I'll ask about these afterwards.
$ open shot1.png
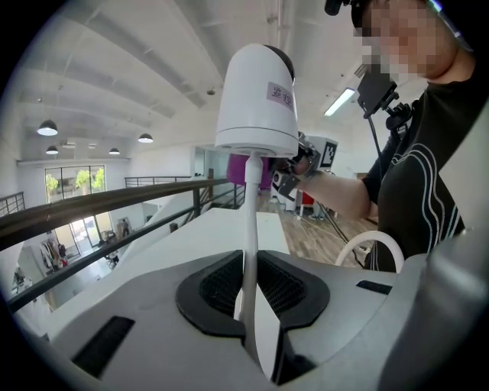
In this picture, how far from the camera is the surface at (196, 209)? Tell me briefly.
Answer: Depth: 109 cm.
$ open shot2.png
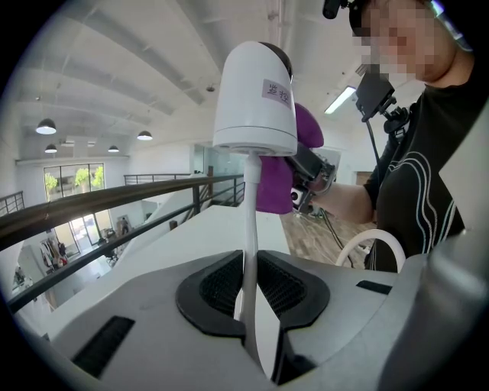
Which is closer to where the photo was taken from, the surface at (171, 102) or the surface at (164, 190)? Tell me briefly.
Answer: Should be the surface at (164, 190).
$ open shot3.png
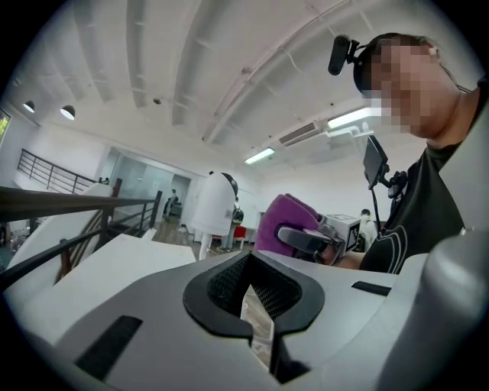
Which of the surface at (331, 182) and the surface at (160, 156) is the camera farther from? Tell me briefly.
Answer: The surface at (160, 156) is the more distant one.
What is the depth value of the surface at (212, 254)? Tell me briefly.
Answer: Somewhere near 318 cm.
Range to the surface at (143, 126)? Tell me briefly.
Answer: Depth: 333 cm.
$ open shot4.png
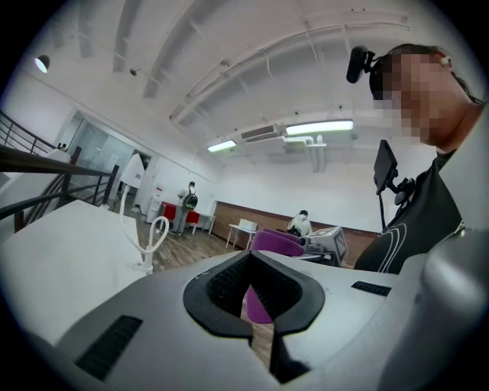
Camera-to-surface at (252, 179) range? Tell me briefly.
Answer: Around 476 cm.
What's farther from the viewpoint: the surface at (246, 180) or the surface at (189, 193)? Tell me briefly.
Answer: The surface at (246, 180) is more distant.
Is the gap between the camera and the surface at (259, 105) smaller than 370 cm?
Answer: Yes
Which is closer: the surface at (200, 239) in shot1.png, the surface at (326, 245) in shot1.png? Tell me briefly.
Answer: Looks like the surface at (200, 239) in shot1.png.
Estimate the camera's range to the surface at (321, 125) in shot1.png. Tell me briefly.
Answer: About 370 cm from the camera.
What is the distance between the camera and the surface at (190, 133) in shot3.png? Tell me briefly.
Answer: That's 429 cm.
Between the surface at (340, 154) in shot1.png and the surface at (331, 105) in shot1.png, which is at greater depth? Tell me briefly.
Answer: The surface at (340, 154) in shot1.png is further.
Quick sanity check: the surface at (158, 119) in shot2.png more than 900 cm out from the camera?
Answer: No
